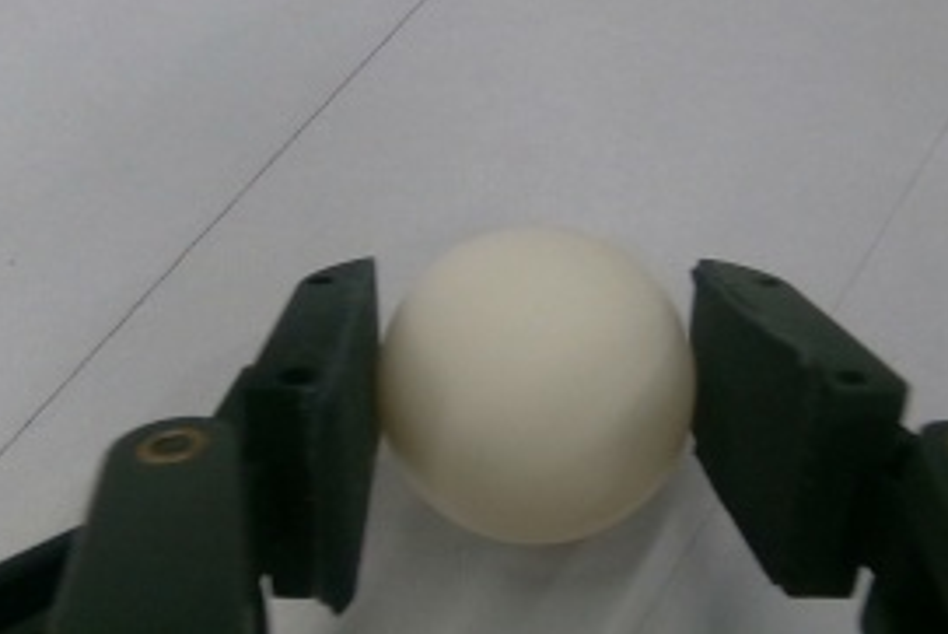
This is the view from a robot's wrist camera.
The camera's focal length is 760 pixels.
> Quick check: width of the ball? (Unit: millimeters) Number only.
41
